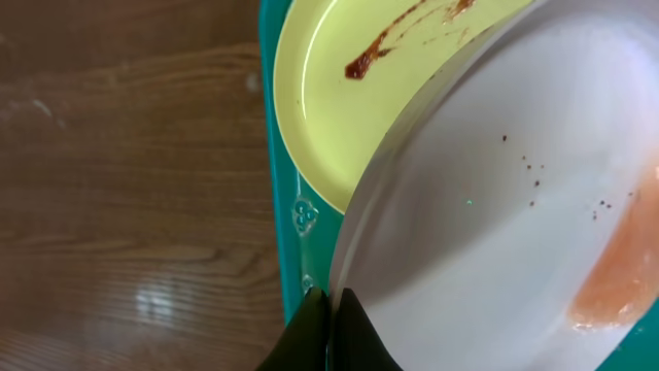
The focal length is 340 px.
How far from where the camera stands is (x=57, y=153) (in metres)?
0.34

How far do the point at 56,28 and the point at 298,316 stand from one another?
403 millimetres

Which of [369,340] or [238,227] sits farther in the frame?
[238,227]

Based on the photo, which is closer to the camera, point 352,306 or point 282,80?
point 352,306

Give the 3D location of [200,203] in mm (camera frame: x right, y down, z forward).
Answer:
(-110, 14, 281)

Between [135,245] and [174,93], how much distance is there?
14.8 cm

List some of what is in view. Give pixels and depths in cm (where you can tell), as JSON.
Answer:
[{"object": "held white plate", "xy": [494, 206]}, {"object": "yellow plate", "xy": [340, 134], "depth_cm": 22.6}]

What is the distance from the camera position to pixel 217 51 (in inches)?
10.25

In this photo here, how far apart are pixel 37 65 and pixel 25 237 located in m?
0.19

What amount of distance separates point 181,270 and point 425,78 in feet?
0.83

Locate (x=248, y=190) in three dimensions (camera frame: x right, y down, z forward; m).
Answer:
(-0.064, 0.003, 0.263)

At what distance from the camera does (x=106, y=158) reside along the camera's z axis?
0.32m

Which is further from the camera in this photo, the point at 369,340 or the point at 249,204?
the point at 249,204

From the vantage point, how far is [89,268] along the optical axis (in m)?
0.34

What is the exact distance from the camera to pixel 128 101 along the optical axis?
0.979 ft

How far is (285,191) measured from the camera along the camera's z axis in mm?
242

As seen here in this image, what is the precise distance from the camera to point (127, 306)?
1.069ft

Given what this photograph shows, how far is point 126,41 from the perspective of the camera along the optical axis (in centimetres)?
29.3
